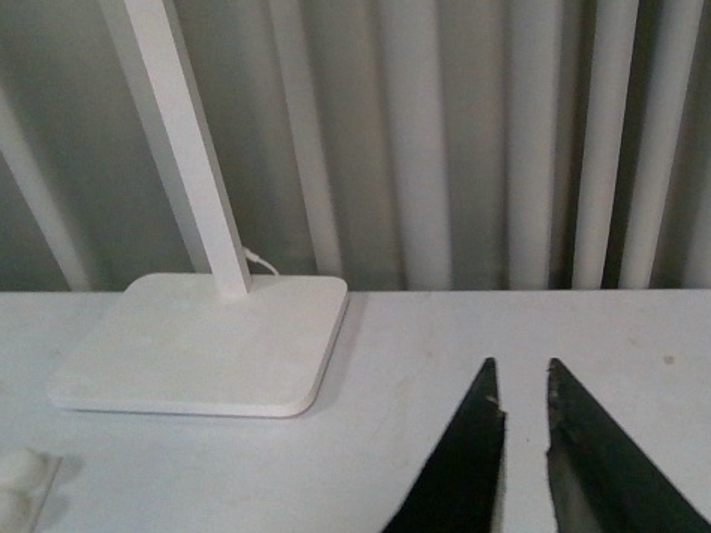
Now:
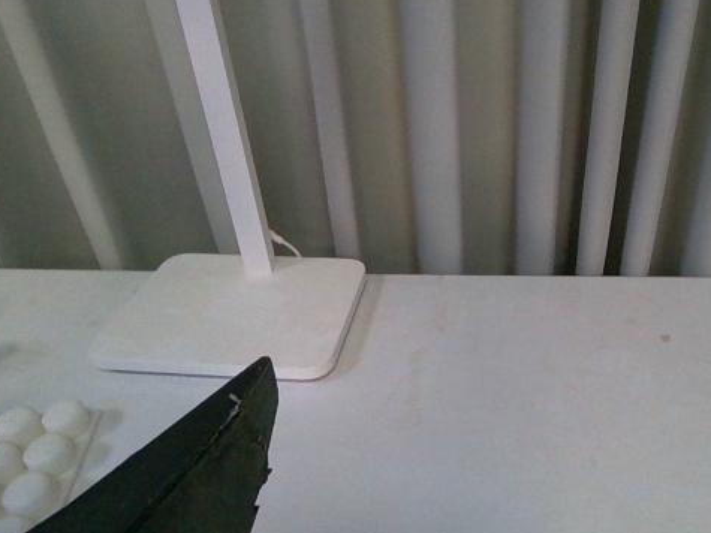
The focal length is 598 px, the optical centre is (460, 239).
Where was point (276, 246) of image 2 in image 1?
[251, 264]
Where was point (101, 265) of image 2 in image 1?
[69, 286]
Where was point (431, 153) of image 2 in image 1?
[416, 162]
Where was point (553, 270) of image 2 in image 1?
[548, 282]
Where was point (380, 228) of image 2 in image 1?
[364, 240]
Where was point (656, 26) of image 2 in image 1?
[657, 23]
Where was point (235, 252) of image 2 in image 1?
[208, 271]
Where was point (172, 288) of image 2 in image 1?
[141, 312]
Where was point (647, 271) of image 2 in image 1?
[648, 283]
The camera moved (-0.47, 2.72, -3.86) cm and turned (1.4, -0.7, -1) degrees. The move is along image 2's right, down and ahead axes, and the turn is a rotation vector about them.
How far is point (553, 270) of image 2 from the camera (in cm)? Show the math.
Same point in image 1: (548, 282)
Lens distortion: small
Corrected for the turn = (548, 282) rotated by (-1.4, 0.7, 1) degrees = (555, 298)
Parallax in y = 298 - 270 = 28 px
Pixels from centre = 298 - 239 = 59 px
Depth = (focal length * move down - pixels from centre * move ahead) / parallax = (598 * 2.72 - 59 * (-3.86)) / 28 = (1626.56 - (-227.74)) / 28 = 1854.3 / 28 = 66.2 cm
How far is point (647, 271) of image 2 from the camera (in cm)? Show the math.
Same point in image 1: (648, 283)
Lens distortion: small
Corrected for the turn = (648, 283) rotated by (-1.4, 0.7, 1) degrees = (656, 301)
Parallax in y = 301 - 271 = 30 px
Pixels from centre = 301 - 239 = 62 px
Depth = (focal length * move down - pixels from centre * move ahead) / parallax = (598 * 2.72 - 62 * (-3.86)) / 30 = (1626.56 - (-239.32)) / 30 = 1865.88 / 30 = 62.2 cm
